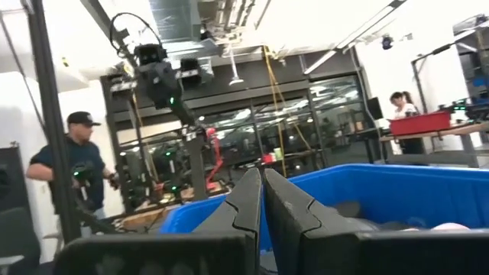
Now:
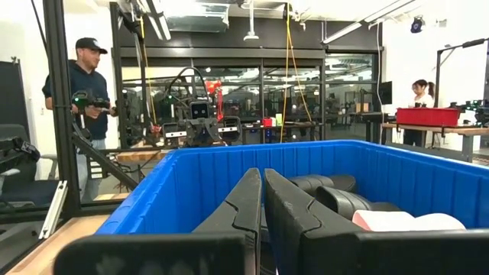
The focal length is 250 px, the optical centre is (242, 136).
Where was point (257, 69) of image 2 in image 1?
[247, 110]
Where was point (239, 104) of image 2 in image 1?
[237, 145]
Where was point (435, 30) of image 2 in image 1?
[404, 43]
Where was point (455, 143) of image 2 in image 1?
[455, 143]
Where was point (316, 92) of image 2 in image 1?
[310, 120]
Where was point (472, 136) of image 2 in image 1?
[469, 134]
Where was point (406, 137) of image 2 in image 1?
[405, 147]
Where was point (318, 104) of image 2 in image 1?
[313, 131]
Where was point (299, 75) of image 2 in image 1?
[289, 107]
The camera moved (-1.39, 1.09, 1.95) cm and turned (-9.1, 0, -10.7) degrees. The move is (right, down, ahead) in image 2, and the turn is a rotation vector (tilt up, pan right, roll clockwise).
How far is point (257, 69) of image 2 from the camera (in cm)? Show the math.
In image 1: (247, 110)
Lens distortion: small
Without the rotation = (247, 110) rotated by (9.1, 0, 10.7) degrees = (256, 71)
Shift in y = 71 - 69 = 2 px, too small to triangulate
Depth by eye ≈ 549.7 cm
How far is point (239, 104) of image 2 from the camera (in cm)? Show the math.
In image 1: (237, 145)
Lens distortion: small
Without the rotation = (237, 145) rotated by (9.1, 0, 10.7) degrees = (239, 104)
Shift in x = 239 - 239 = 0 px, too small to triangulate
Depth by eye ≈ 551.0 cm
